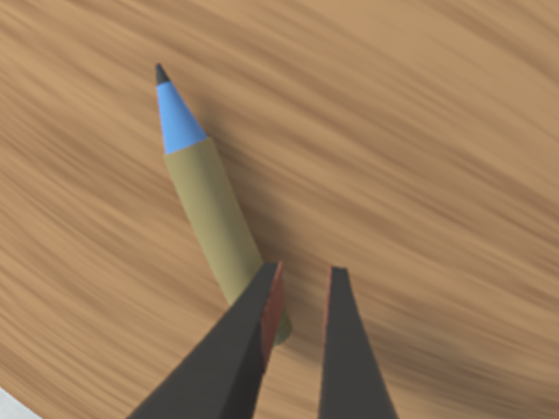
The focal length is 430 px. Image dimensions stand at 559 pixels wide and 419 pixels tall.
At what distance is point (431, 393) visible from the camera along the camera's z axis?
6.08 inches

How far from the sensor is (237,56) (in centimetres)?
12.4

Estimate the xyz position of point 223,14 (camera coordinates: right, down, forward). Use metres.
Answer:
(-0.019, -0.059, 0.121)

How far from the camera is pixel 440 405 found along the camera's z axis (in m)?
0.156

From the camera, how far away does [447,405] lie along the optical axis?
0.512 ft

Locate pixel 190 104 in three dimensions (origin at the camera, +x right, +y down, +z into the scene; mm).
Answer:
(-29, -33, 131)

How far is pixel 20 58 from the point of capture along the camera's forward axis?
13.6cm

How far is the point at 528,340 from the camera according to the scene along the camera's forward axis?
14.2 cm

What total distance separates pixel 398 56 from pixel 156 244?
103mm

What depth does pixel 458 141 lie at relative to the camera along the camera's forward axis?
12.3 cm

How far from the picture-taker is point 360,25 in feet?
0.381

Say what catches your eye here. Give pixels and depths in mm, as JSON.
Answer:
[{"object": "marker", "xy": [209, 198], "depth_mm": 124}]
